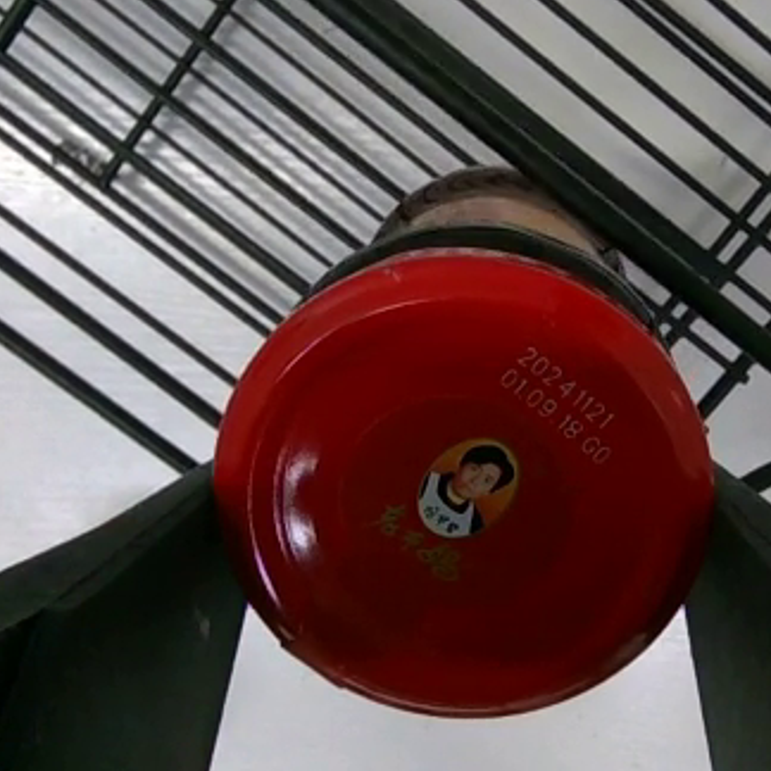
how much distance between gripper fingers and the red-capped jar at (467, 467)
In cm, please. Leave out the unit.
2.8
